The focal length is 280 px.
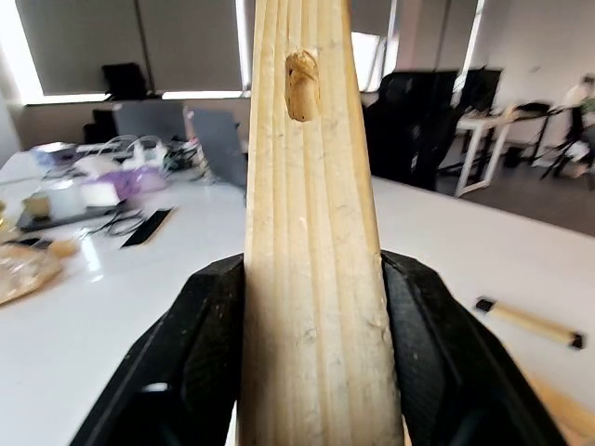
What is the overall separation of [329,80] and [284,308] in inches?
3.12

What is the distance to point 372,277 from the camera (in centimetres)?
7.6

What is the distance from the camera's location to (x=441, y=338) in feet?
0.178

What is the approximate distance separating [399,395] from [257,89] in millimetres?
107

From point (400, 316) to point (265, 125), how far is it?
7.5 cm

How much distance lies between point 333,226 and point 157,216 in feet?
2.432

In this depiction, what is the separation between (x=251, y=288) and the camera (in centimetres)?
8.0

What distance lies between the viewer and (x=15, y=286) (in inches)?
16.85

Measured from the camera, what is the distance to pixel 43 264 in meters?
0.476

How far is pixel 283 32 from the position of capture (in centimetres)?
10.8

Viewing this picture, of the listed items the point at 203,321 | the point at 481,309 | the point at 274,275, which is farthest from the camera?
the point at 481,309

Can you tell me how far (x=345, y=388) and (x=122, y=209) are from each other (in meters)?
0.859

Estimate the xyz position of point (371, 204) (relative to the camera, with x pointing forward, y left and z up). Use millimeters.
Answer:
(86, -20, 11)

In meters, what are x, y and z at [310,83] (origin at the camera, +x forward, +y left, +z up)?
(0.103, -0.002, 0.058)

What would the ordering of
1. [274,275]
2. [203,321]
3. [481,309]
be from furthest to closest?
[481,309] > [274,275] > [203,321]

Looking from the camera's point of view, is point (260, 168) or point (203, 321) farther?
point (260, 168)

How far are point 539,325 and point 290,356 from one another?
0.411 m

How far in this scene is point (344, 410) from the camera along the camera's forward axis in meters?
0.066

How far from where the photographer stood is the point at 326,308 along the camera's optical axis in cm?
7.4

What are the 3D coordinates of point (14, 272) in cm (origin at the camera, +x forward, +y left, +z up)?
(44.3, 46.2, -5.1)

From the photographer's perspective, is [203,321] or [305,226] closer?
[203,321]

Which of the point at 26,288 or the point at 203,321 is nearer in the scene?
the point at 203,321

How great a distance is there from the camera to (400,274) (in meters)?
0.069
